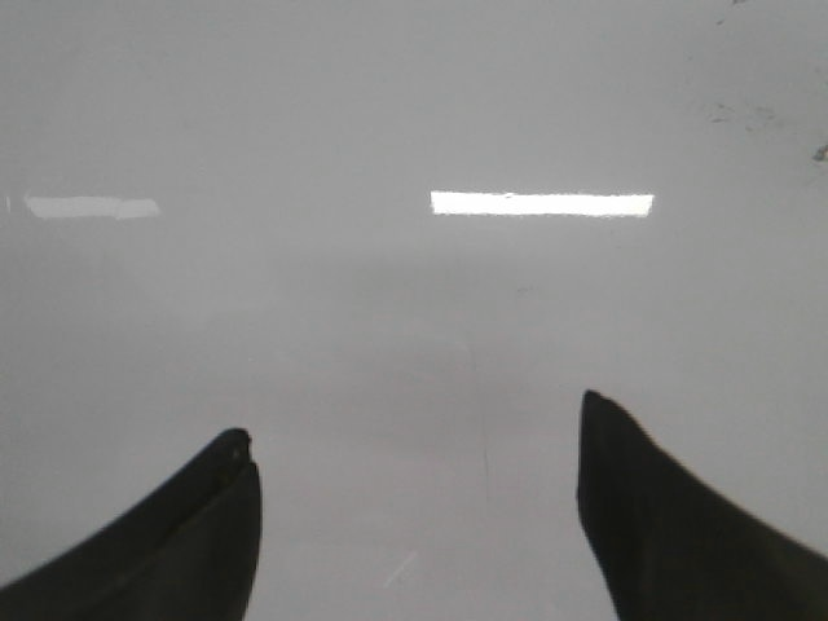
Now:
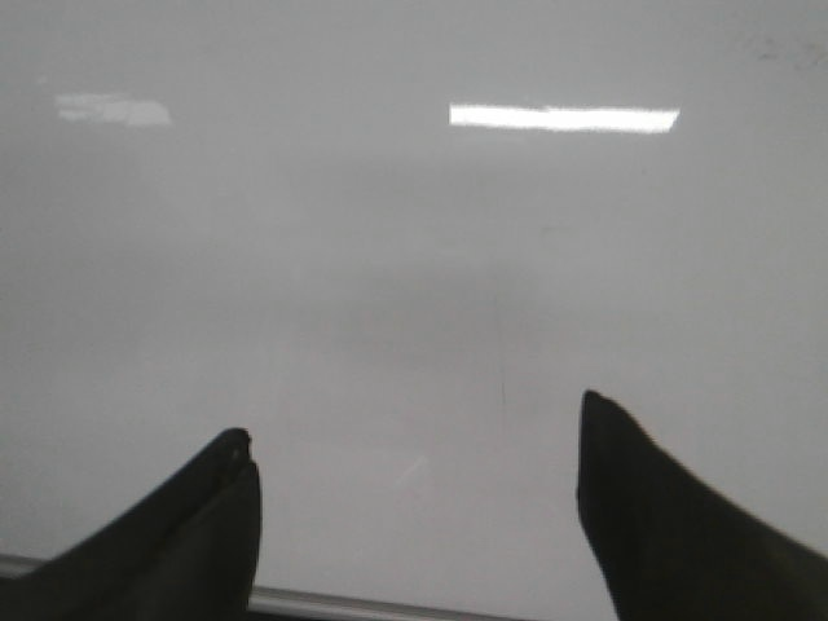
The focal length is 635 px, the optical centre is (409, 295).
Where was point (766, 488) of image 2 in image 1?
hidden
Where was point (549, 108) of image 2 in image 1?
[528, 193]
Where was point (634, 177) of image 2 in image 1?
[613, 254]
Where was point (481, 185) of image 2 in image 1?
[464, 267]
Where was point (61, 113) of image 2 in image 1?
[46, 215]
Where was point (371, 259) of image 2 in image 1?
[357, 345]
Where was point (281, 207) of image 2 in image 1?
[265, 297]
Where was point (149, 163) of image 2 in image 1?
[133, 260]
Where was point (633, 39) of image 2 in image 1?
[600, 125]
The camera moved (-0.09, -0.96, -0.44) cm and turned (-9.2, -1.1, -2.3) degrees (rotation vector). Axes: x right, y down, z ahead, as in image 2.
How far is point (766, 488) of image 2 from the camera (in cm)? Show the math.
Match in image 1: hidden, so can't triangulate
Depth ~ 34.7 cm
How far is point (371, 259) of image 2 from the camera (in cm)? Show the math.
Match in image 1: (357, 345)
Lens distortion: small
With the camera's turn undone = (357, 345) rotated by (9.2, 1.1, 2.3) degrees = (369, 241)
Parallax in y = 241 - 259 = -18 px
Pixels from centre = 241 - 295 = -54 px
Depth = (focal length * move down - pixels from centre * move ahead) / parallax = (635 * (-0.96) - (-54) * (-0.44)) / (-18) = (-609.6 - 23.76) / (-18) = -633.36 / (-18) = 35.2 cm
